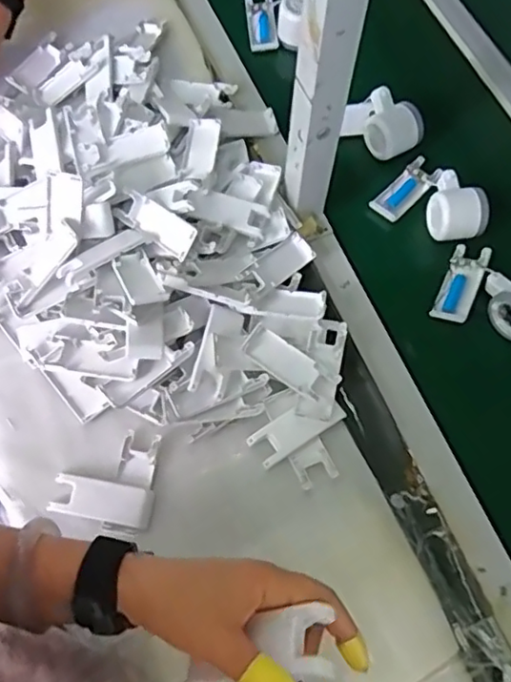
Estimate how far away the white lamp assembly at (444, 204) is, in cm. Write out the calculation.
Opposite edges: (388, 185), (486, 228)
True span ~ 13.2 cm
Span in the image = sqrt((486 - 388)**2 + (228 - 185)**2) = 107 px
Focal length ~ 580 px
Depth = focal length * true span / span in the image = 580 * 13.2 / 107 = 71.6 cm
